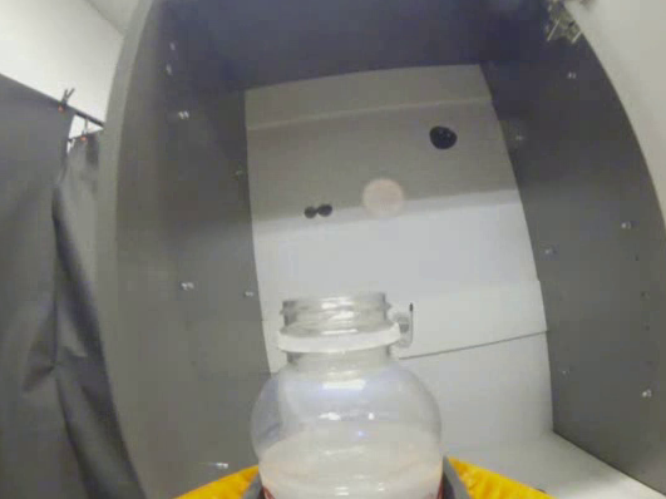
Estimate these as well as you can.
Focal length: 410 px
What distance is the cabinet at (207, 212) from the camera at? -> 37.3cm
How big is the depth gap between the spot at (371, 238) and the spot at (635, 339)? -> 24.8cm
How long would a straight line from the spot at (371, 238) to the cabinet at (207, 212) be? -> 22.3cm
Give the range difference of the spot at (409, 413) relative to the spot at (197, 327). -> -20.0cm
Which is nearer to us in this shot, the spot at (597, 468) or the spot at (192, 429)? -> the spot at (192, 429)
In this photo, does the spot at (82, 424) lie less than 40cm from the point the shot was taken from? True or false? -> false
